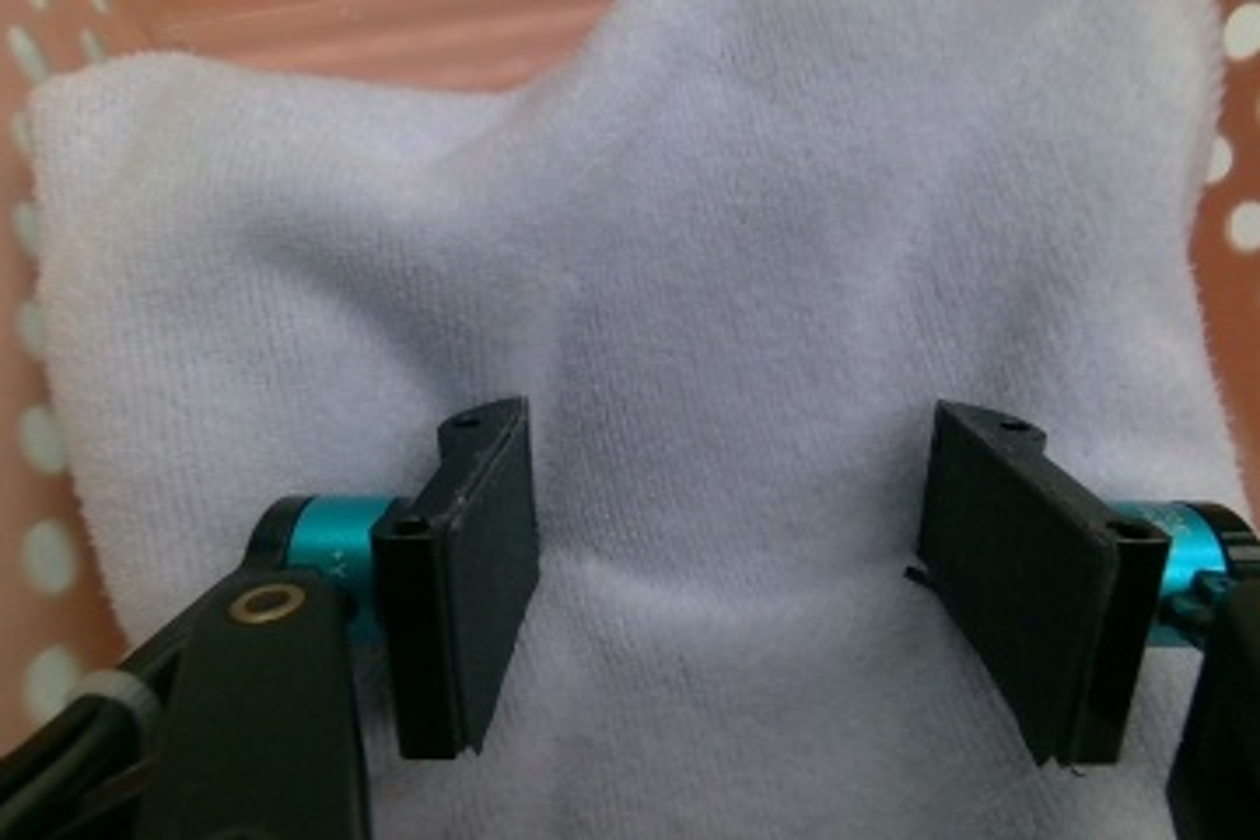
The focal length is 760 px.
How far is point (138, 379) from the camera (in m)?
0.090
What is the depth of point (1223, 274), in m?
0.146
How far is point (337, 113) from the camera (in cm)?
11.0
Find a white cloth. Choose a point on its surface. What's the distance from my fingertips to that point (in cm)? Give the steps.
Where the fingertips would meet: pixel (723, 470), depth ~ 11.4 cm
White cloth: pixel (824, 215), depth ~ 10.9 cm
Ahead = object depth - fingertip depth = 10.9 - 11.4 = -0.5 cm
Right of the fingertips ~ 1.4 cm
Down from the fingertips ~ -3.7 cm
Distance = sqrt(ahead**2 + right**2 + down**2) = sqrt((-0.5)**2 + 1.4**2 + (-3.7)**2) = 4.0 cm
